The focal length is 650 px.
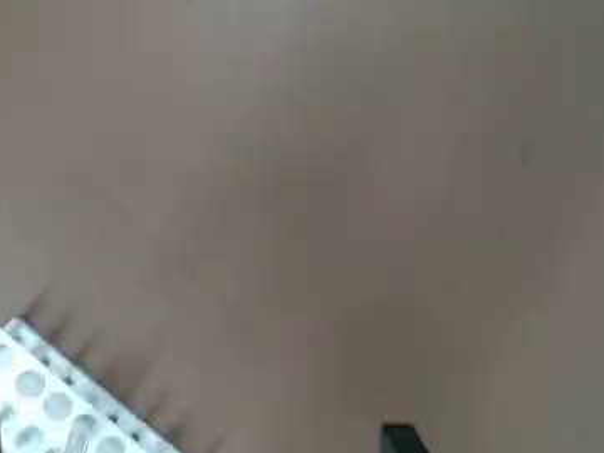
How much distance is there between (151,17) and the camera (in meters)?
0.637

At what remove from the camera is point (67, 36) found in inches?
24.13

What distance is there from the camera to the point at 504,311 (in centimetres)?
72.7

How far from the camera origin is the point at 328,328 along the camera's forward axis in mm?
672

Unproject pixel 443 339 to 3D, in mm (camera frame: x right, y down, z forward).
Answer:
(147, 119, 707)

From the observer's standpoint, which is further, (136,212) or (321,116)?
(321,116)

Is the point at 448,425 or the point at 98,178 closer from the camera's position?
the point at 98,178

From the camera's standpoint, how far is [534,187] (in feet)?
2.442

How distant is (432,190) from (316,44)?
197 mm

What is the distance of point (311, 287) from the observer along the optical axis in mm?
669

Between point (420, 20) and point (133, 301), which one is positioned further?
point (420, 20)

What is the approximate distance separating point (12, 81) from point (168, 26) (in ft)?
0.533

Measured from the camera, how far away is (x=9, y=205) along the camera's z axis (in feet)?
1.937

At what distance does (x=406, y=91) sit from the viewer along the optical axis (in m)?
0.708

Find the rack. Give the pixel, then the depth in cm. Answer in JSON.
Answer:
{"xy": [78, 445], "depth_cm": 51.0}

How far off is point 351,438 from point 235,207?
26.4 centimetres

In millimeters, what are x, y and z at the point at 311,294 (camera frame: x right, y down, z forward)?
(8, 69, 669)

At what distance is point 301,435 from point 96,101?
1.278 ft
